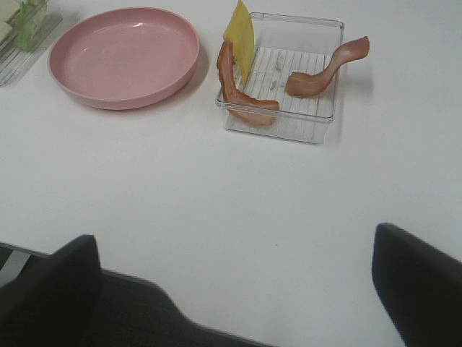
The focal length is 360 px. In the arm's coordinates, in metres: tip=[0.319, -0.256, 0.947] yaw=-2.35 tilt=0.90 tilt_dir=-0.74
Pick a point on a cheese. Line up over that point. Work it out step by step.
Cheese: pixel (240, 30)
Where the gripper would land: (236, 327)
Offset right in the picture ~ 0.009 m
Offset up in the picture ~ 0.334 m
Picture right, in the arm's axes = (cos(yaw), sin(yaw)) = (cos(-2.35), sin(-2.35)) = (-0.703, -0.711)
Picture up, in the arm's axes = (-sin(yaw), cos(yaw)) = (0.711, -0.703)
Move = offset right * picture right + offset up * picture up = 0.009 * (-0.703, -0.711) + 0.334 * (0.711, -0.703) = (0.231, -0.241) m
Goal = tip + move = (0.319, -0.256) + (0.231, -0.241) = (0.550, -0.497) m
Distance to move = sqrt(0.231**2 + (-0.241)**2) = 0.334 m
Already lined up (within 0.02 m)? 0.334 >= 0.02, so no
